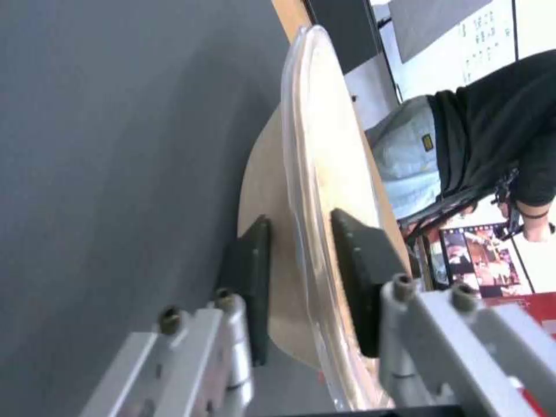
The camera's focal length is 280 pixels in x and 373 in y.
Input: Compared with the spot at pixel <227, 284>, is the spot at pixel <456, 251> farther from the camera? Yes or no?
Output: yes
Input: need distance the spot at pixel <245, 39> to the spot at pixel <479, 129>
Reply in plain English.
Output: Between the spot at pixel <245, 39> and the spot at pixel <479, 129>, the distance is 110.2 cm.
Input: Identify whichever of the spot at pixel <446, 213> and the spot at pixel <204, 90> lies farther from the camera. Reply in plain English.
Output: In terms of distance to the camera, between the spot at pixel <446, 213> and the spot at pixel <204, 90> the larger belongs to the spot at pixel <446, 213>.
Input: How far back from the lens is the spot at pixel <479, 129>? Reply in plain English.
Output: From the lens, the spot at pixel <479, 129> is about 101.9 cm away.
Input: Is the camera closer to the spot at pixel <245, 39> than to the spot at pixel <90, 257>? Yes or no?
Output: no
Input: So how far is the spot at pixel <204, 90> from the spot at pixel <227, 284>? Reply in plain English.
Output: The actual distance between the spot at pixel <204, 90> and the spot at pixel <227, 284> is close to 10.8 cm.
Input: If you stretched a string from the spot at pixel <446, 213> straight to the spot at pixel <456, 251>, how long would it be? Reply in plain English.
Output: The distance from the spot at pixel <446, 213> to the spot at pixel <456, 251> is 49.8 cm.
